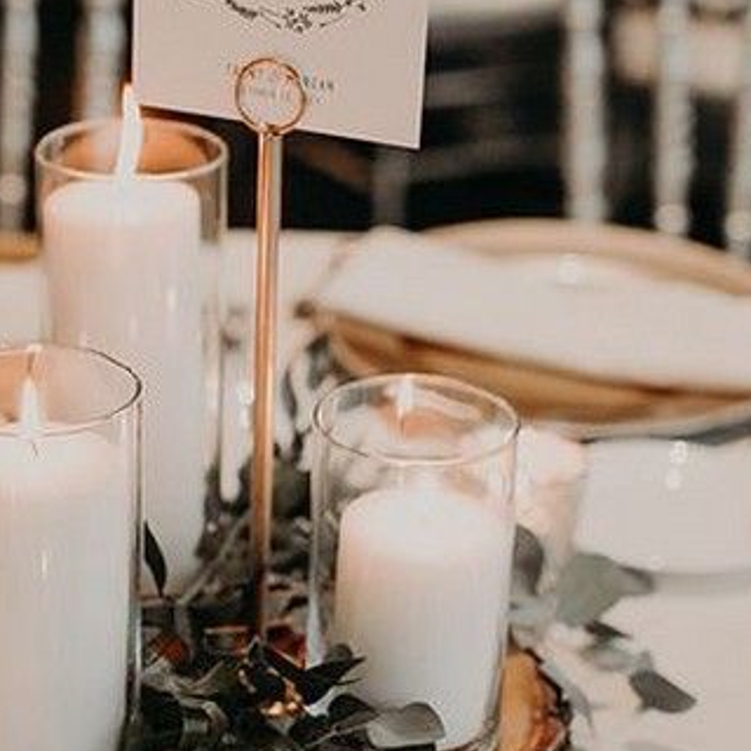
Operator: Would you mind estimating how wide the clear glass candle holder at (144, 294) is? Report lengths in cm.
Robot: 6.9 cm
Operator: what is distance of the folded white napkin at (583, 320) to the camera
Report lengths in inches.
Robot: 66.8 in
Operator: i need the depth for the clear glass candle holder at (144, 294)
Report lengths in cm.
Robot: 135.6 cm
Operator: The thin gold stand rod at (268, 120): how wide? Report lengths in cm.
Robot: 0.7 cm
